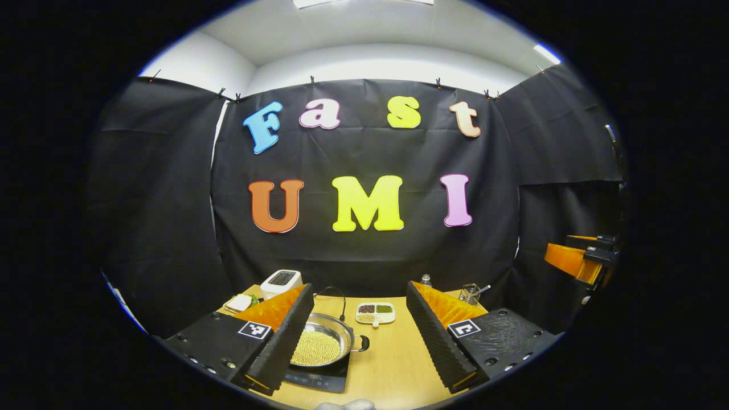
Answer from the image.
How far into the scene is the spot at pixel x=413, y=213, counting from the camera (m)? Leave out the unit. 0.88
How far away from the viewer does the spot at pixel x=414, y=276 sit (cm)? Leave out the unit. 88
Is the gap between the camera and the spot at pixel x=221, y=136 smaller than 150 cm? yes
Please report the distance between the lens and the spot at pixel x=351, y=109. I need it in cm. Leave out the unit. 88
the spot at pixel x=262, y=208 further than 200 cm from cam no
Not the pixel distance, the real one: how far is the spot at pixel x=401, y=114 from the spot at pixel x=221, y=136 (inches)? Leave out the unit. 45
